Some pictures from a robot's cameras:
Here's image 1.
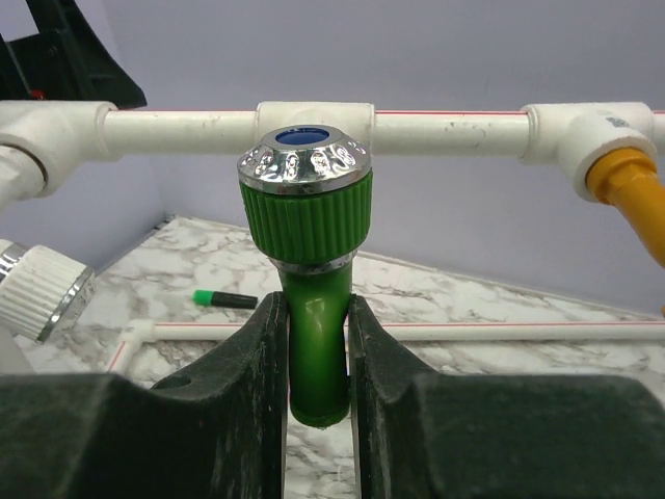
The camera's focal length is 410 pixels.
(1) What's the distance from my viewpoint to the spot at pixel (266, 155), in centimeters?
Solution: 10.4 cm.
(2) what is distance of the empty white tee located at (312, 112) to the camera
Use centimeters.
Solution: 21.1 cm.
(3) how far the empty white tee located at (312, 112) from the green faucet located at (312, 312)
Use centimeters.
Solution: 12.7 cm.
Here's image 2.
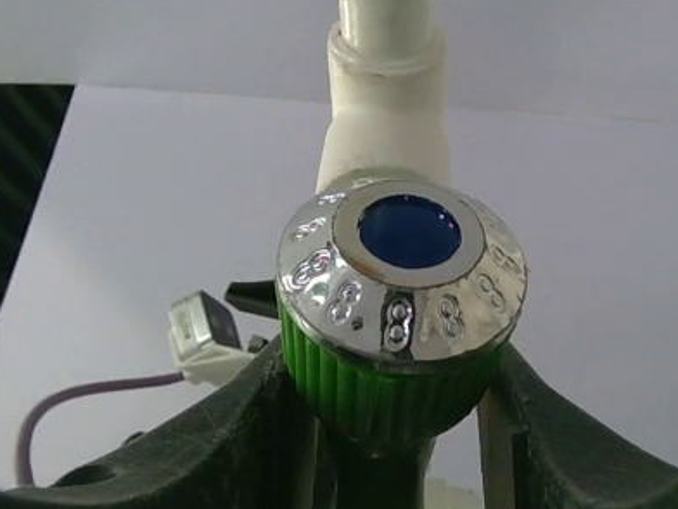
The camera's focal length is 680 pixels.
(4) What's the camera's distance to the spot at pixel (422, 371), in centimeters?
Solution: 9.0 cm.
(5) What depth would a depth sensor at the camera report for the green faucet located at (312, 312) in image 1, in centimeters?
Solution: 12.2 cm.
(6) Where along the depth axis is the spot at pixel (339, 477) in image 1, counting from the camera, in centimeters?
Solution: 44.2 cm.
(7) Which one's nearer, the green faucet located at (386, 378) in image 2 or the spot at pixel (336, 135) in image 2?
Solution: The green faucet located at (386, 378) in image 2.
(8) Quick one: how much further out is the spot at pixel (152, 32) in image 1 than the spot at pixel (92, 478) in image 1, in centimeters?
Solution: 66.5 cm.
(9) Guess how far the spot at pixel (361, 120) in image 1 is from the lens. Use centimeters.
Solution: 21.2 cm.
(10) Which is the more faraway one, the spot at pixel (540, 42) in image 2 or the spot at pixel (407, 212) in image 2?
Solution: The spot at pixel (540, 42) in image 2.
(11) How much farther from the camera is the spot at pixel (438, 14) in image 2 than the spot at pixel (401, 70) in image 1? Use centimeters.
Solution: 16.2 cm.
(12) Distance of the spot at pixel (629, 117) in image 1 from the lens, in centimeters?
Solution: 20.8 cm.
